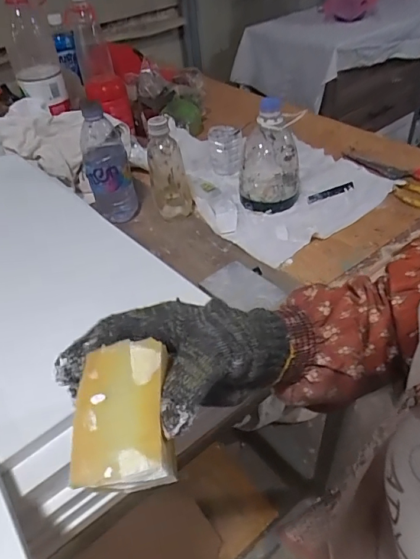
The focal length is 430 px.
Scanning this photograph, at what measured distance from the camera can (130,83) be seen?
1050mm

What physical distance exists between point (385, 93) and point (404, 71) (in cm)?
13.6

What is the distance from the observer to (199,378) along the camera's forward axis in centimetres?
25.6

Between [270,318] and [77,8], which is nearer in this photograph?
[270,318]

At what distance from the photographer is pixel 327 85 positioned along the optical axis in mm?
1325

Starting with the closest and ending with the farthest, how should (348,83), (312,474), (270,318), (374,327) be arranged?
1. (270,318)
2. (374,327)
3. (312,474)
4. (348,83)

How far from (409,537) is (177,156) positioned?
1.866 ft

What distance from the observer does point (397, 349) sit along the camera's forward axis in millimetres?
357

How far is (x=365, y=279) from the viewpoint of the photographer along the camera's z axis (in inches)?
14.84

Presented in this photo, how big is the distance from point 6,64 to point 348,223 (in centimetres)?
106.1

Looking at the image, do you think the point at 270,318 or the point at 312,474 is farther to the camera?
the point at 312,474

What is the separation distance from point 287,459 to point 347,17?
4.425ft

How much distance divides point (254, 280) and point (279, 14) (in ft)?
4.34

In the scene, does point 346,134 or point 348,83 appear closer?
point 346,134

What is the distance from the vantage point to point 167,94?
92.2cm

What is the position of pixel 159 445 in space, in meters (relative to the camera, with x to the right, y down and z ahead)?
(-0.027, 0.089, 0.232)

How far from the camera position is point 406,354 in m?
0.35

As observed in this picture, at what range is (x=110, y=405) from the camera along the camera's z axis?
0.24 m

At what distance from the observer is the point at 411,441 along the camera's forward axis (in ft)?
0.84

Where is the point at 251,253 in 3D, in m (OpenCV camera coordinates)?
(0.063, -0.039, 0.649)

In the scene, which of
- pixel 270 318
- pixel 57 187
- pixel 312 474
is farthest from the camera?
pixel 312 474

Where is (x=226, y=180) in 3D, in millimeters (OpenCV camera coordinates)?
(31, -189, 827)

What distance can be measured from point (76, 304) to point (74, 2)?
0.60 m
